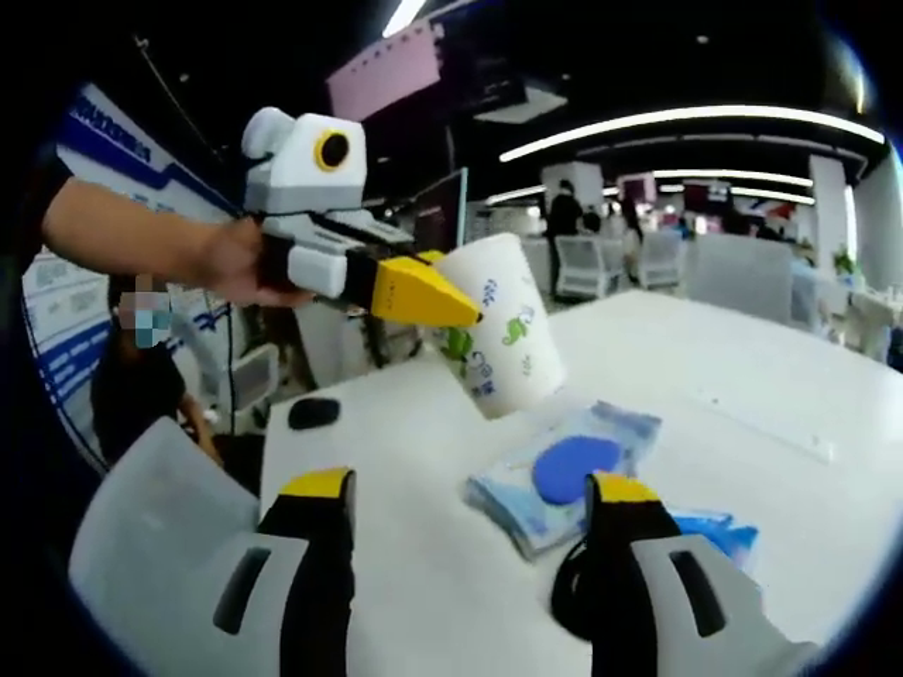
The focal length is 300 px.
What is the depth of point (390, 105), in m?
0.54
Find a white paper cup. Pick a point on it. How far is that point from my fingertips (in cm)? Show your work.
Where the fingertips would meet: at (490, 465), depth ≈ 12.8 cm
White paper cup: at (502, 360), depth ≈ 14.4 cm
Ahead = object depth - fingertip depth = 14.4 - 12.8 = 1.6 cm
Right of the fingertips ≈ 0.7 cm
Down from the fingertips ≈ -4.7 cm
Total distance = √(ahead² + right² + down²) = √(1.6² + 0.7² + (-4.7)²) = 5.0 cm
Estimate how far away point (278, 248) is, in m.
0.13
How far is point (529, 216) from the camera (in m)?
4.84
